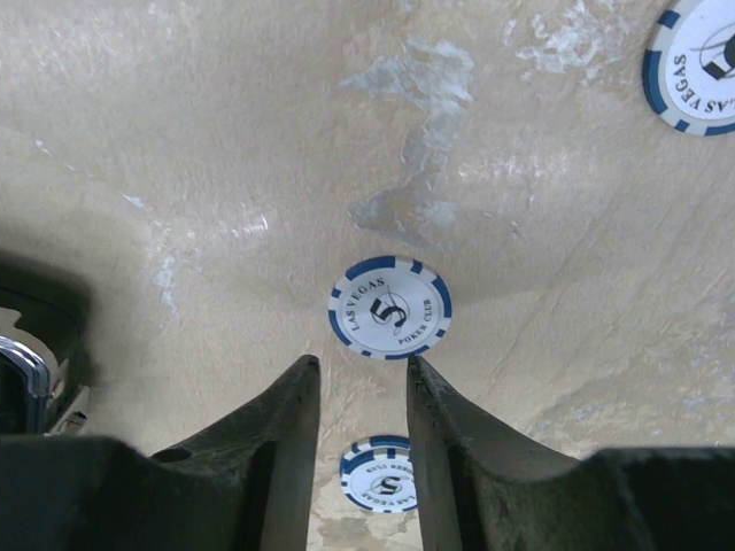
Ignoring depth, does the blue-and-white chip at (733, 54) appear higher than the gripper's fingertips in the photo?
yes

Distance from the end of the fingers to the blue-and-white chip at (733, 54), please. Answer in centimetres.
12.4

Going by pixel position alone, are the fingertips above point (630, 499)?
yes

